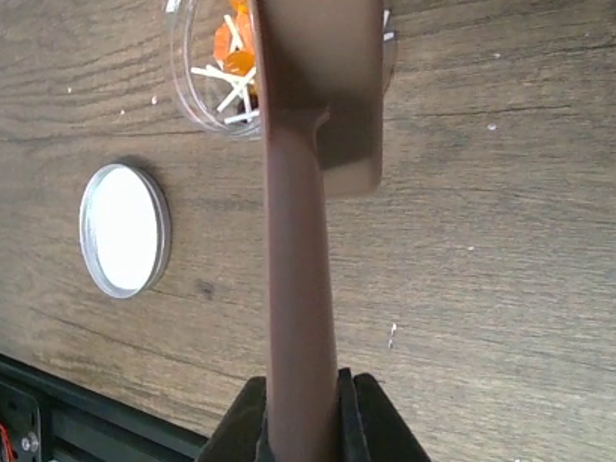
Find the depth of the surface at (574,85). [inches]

roughly 8.2 inches

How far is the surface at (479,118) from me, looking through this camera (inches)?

roughly 9.1 inches

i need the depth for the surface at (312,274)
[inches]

roughly 3.4 inches

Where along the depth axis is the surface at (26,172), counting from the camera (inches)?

roughly 18.3 inches

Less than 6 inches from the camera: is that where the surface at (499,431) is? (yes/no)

no

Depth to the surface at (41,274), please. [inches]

roughly 18.1 inches

